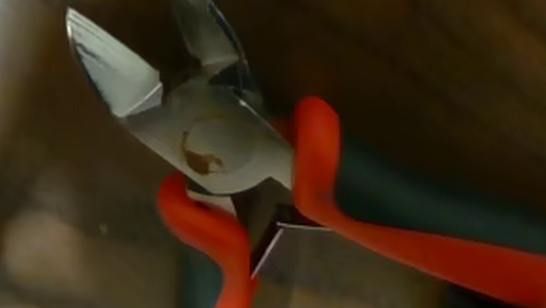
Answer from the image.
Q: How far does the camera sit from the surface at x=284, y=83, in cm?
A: about 7.8cm
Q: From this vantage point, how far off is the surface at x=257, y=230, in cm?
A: about 8.9cm
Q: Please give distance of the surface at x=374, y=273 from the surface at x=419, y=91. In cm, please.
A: about 3.2cm
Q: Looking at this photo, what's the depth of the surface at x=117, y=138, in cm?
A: about 8.1cm
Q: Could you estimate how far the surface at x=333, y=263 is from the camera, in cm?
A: about 9.6cm
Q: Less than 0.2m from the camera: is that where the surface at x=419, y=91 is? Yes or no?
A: yes
